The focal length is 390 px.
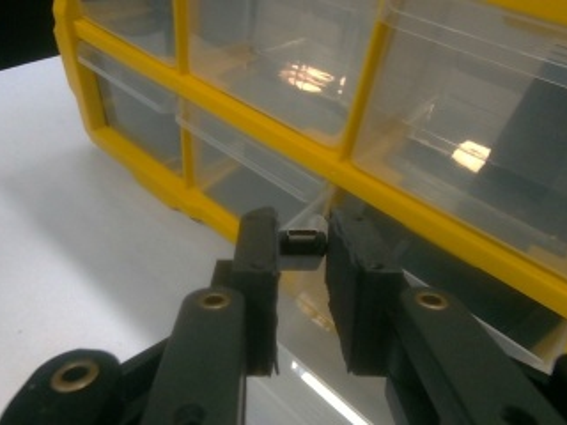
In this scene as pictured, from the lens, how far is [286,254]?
0.317ft

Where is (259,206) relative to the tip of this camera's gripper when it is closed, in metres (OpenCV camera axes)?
(-0.021, -0.011, 0.158)

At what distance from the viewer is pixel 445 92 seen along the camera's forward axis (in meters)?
0.155

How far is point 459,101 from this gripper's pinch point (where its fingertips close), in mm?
91

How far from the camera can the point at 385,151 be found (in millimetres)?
182

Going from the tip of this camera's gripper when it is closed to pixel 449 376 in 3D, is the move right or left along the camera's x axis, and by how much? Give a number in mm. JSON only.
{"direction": "right", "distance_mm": 19}

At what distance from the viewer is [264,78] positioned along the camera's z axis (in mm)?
209

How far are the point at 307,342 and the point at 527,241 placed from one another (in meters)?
0.145

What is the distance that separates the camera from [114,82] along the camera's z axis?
28.1cm

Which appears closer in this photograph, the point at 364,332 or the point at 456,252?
the point at 364,332

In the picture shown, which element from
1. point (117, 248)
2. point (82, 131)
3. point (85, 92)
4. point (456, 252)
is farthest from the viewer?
point (82, 131)

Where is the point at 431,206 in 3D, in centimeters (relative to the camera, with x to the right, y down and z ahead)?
(6.7, -0.3, 17.8)

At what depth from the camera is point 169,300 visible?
0.261m

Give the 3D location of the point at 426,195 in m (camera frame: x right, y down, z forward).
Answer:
(0.065, -0.008, 0.178)

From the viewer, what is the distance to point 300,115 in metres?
0.205

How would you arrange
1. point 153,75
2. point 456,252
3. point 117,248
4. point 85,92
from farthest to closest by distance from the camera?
point 85,92 > point 117,248 > point 153,75 > point 456,252

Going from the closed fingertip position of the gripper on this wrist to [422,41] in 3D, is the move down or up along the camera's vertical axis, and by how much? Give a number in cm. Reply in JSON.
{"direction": "up", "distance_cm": 7.2}

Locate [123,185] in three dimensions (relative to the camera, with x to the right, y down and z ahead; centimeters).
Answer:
(-14.2, -2.4, 33.3)

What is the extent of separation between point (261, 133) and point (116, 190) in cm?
17.3

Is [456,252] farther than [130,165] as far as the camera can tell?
No

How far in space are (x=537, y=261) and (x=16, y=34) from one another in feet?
1.838

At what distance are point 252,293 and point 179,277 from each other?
21.4 cm

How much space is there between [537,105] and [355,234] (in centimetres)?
9.7

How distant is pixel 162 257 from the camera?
285 millimetres

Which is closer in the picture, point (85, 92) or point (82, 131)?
point (85, 92)

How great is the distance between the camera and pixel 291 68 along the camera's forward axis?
19.6 centimetres

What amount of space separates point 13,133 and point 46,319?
8.75 inches
